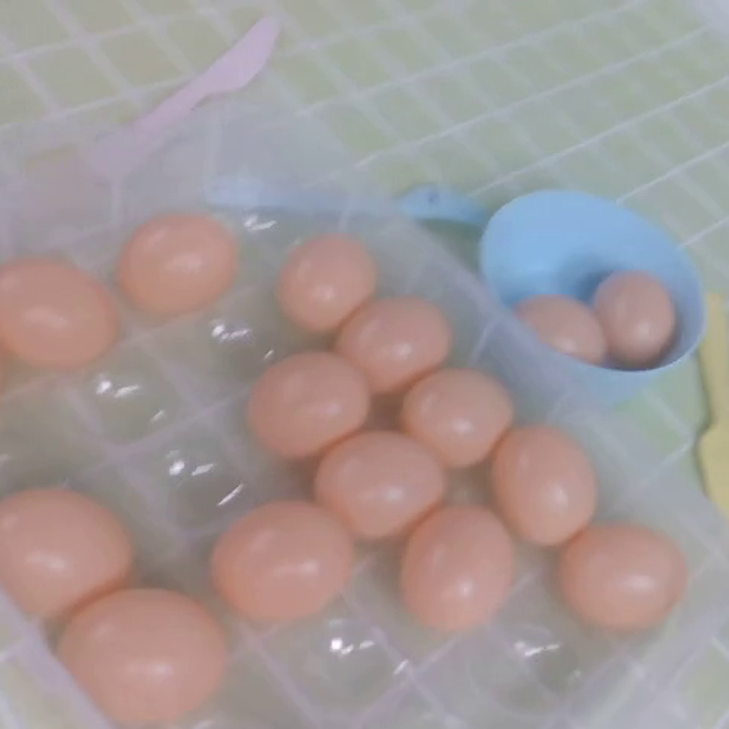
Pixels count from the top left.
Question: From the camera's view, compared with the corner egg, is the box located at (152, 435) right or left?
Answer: left

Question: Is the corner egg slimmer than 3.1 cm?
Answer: no

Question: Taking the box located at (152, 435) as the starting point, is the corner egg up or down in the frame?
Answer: down

